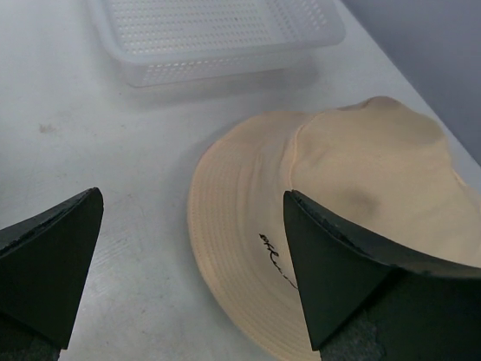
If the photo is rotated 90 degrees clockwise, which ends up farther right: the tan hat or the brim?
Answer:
The tan hat.
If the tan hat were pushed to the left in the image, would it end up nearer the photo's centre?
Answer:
Yes.
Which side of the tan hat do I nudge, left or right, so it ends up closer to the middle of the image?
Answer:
Right.
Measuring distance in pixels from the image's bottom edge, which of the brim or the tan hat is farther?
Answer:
The tan hat.
